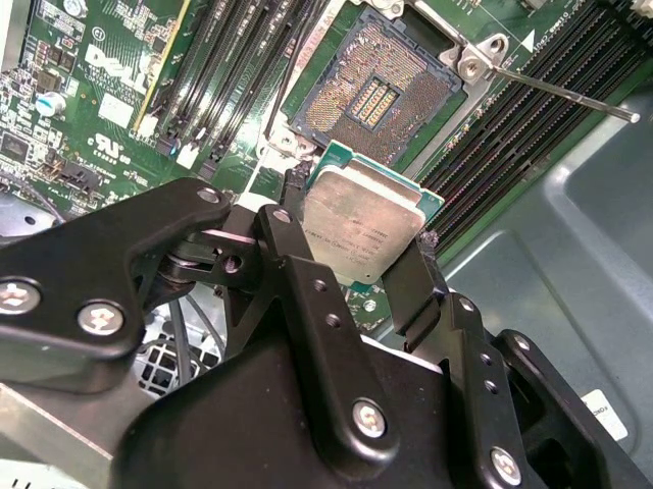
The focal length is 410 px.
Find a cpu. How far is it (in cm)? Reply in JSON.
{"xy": [359, 209], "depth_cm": 14.1}
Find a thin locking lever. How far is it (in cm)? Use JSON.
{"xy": [556, 91], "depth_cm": 13.2}
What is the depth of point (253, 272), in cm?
11.3
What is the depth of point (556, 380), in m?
0.105
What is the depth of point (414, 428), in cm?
7.4
